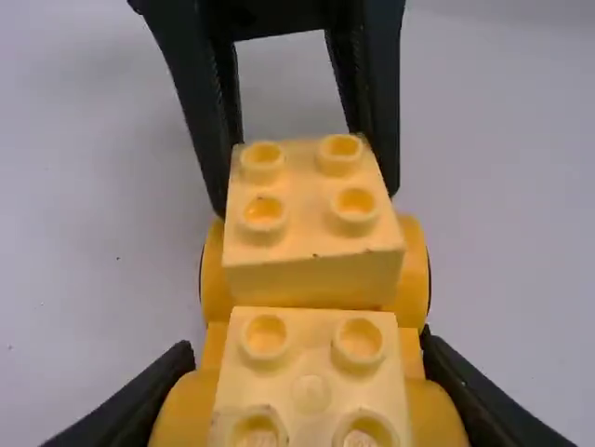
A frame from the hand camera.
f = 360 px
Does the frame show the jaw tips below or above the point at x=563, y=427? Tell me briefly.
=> The jaw tips appear above the point at x=563, y=427 in the frame.
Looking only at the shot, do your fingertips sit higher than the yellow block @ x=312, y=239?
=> No.
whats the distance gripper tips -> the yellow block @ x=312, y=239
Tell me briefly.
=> Distance from the claw tips to the yellow block @ x=312, y=239 is estimated at 1.6 inches.
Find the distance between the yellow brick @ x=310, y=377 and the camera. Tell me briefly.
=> The z-distance from the camera to the yellow brick @ x=310, y=377 is 2.4 inches.
